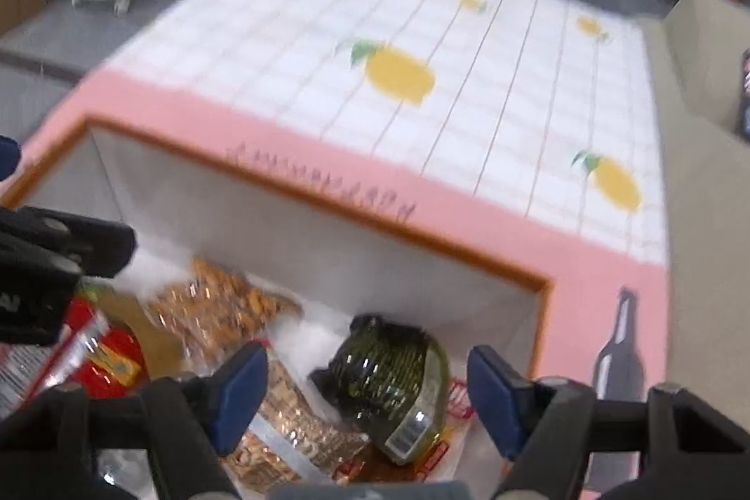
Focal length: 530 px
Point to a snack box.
(391,228)

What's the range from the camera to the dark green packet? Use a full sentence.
The dark green packet is at a depth of 11.6in.

